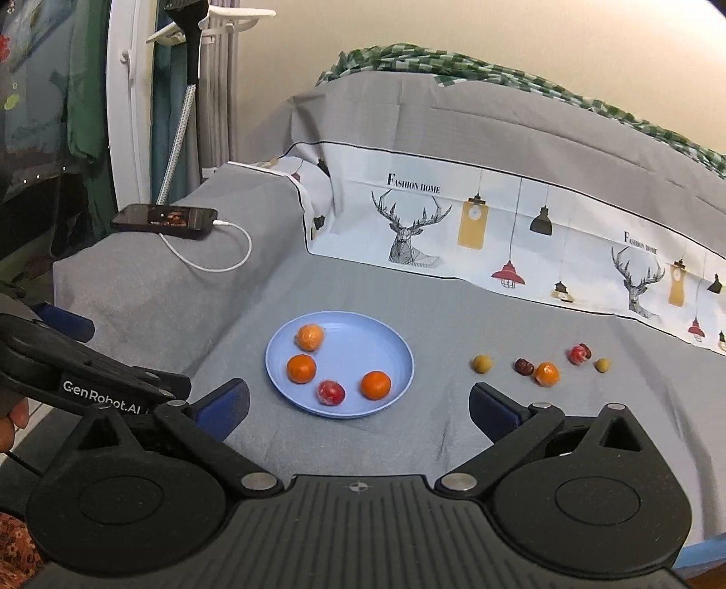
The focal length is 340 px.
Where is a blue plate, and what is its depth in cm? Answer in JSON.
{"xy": [390, 345], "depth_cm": 49.5}
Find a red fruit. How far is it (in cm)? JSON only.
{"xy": [330, 392], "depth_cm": 39.9}
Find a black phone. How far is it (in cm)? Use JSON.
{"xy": [166, 220], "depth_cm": 42.2}
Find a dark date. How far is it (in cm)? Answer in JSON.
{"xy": [523, 366], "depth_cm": 47.7}
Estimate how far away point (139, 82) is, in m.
0.756
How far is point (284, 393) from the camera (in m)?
0.395
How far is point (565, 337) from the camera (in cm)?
55.9
